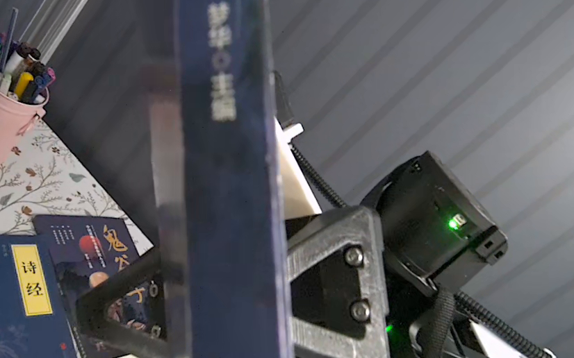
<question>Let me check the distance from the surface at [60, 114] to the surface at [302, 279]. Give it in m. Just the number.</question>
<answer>0.725</answer>
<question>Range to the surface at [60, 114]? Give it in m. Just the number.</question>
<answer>0.789</answer>
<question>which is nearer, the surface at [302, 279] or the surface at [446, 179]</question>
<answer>surface at [302, 279]</answer>
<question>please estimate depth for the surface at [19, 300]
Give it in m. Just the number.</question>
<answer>0.506</answer>
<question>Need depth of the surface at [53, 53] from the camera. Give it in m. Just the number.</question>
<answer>0.766</answer>
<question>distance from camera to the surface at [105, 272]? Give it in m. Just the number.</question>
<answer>0.630</answer>
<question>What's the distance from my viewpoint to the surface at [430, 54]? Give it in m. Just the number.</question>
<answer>0.648</answer>
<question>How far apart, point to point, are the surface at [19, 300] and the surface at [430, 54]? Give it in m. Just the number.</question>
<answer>0.589</answer>
